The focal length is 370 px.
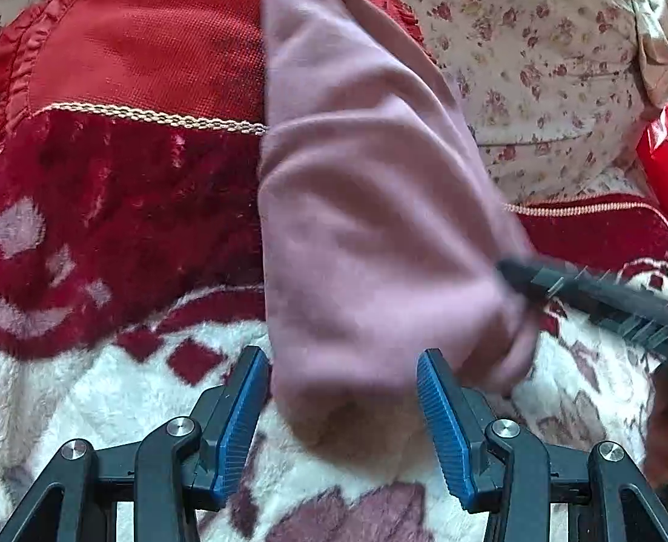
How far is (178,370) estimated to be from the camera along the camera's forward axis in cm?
16.4

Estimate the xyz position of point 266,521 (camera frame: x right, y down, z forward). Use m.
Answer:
(-0.030, 0.111, 0.136)

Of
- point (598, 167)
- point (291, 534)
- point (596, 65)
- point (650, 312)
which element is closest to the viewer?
point (650, 312)

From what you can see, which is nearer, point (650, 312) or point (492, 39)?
point (650, 312)

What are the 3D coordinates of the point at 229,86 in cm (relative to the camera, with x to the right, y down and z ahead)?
(-6.3, -10.9, 19.7)

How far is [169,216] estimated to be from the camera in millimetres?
180

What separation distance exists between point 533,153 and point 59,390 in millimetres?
577

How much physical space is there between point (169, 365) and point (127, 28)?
198mm

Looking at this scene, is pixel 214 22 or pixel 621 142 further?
pixel 621 142

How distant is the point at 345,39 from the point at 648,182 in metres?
0.83

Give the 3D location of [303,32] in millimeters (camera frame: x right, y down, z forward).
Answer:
(-17, -130, 173)

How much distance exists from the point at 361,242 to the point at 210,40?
0.507 ft

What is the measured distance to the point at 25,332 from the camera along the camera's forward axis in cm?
12.3

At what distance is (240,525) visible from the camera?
131mm

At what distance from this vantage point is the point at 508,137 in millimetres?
436

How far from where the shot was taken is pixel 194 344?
0.577 ft

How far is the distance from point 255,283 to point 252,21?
16.7cm

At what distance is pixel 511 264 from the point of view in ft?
0.62

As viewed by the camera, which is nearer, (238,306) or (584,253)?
(238,306)

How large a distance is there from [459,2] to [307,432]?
47.5 centimetres

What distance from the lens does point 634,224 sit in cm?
45.1

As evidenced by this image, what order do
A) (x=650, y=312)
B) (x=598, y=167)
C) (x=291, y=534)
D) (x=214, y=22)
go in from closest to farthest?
(x=650, y=312), (x=291, y=534), (x=214, y=22), (x=598, y=167)

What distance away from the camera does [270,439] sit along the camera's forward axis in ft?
0.54
